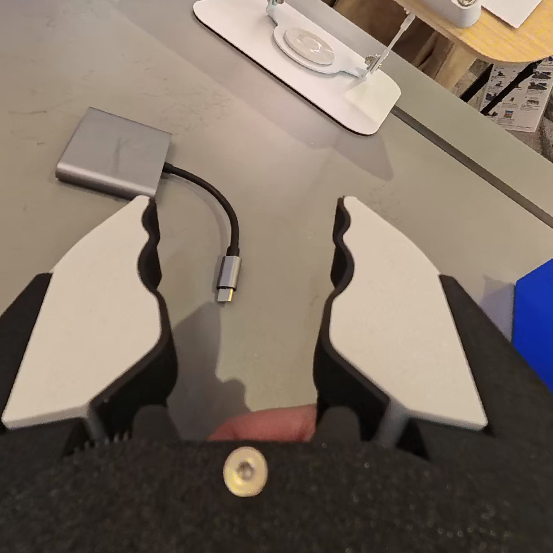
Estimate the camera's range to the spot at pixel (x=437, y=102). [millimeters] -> 458 mm.
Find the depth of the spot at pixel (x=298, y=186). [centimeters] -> 26.1 cm.
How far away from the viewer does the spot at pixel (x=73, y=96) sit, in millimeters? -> 208 mm.
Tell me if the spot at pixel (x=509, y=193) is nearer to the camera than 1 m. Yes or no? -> Yes.
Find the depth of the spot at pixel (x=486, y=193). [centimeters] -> 38.2 cm.
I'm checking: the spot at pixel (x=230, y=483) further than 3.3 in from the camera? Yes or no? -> No.
